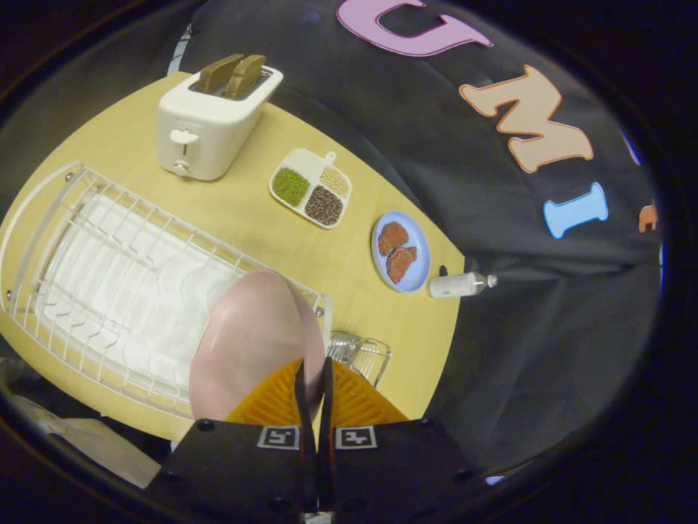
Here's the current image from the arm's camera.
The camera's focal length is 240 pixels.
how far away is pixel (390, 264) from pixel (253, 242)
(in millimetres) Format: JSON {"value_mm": 298}
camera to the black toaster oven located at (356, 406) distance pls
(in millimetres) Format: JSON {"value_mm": null}
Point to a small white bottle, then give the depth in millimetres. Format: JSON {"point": [459, 284], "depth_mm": 541}
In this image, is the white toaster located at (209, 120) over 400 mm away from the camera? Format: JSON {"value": false}
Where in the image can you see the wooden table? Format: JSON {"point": [257, 211]}
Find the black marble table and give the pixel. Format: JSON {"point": null}
